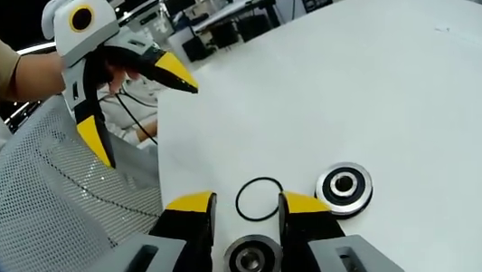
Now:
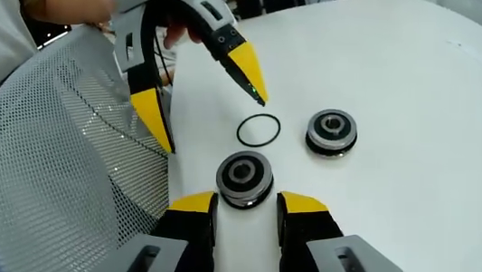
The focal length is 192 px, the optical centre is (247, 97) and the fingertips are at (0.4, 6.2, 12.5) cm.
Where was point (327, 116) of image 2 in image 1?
[336, 174]
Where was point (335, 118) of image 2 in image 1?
[346, 175]
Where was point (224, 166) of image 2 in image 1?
[231, 253]
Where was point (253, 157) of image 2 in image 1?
[259, 242]
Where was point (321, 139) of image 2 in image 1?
[333, 205]
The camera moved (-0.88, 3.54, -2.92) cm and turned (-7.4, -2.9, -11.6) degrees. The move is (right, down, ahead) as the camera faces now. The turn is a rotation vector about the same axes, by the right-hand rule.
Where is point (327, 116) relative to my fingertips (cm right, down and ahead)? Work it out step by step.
Same point in image 1: (336, 174)
Lens distortion: too large to triangulate
Depth by eye: about 14.9 cm
Right of the camera: about 6.7 cm
Down from the camera: about 1.6 cm
Offset = (right, down, depth) - fingertips = (6.7, 1.6, 14.9) - (0.4, 6.2, 12.5) = (6.3, -4.6, 2.4) cm
If I closed now, would that point be between the fingertips? no
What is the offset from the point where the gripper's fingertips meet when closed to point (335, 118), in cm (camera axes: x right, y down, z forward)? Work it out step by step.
Same point in image 1: (346, 175)
Lens distortion: too large to triangulate
Depth by eye: about 14.5 cm
Right of the camera: about 7.3 cm
Down from the camera: about 1.7 cm
Offset = (right, down, depth) - fingertips = (7.3, 1.7, 14.5) - (0.4, 6.2, 12.5) = (6.9, -4.5, 2.0) cm
If I closed now, would that point be between the fingertips? no
